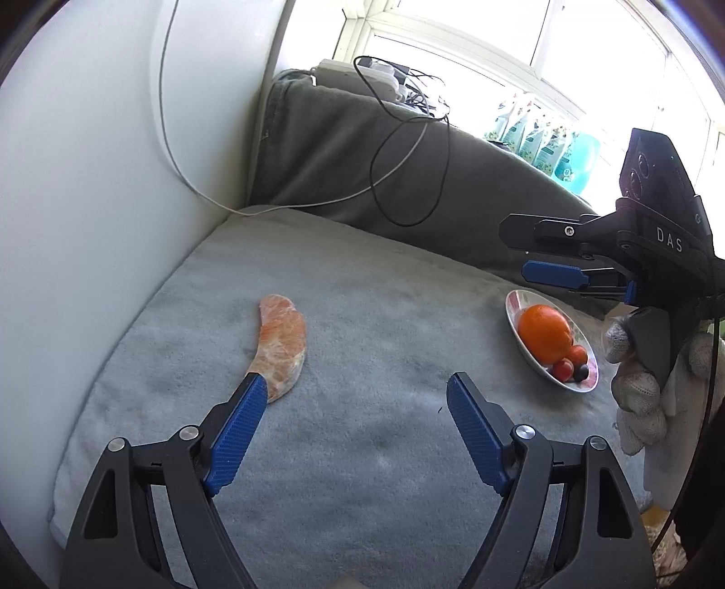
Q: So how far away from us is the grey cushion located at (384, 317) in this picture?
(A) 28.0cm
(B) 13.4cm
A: A
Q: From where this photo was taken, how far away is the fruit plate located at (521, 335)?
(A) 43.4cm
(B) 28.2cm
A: B
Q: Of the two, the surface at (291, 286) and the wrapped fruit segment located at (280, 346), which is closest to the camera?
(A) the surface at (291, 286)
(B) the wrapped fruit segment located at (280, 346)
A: B
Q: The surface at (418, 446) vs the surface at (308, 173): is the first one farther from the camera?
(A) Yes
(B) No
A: B
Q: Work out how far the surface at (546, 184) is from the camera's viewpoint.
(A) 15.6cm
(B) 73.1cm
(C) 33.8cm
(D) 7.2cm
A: C
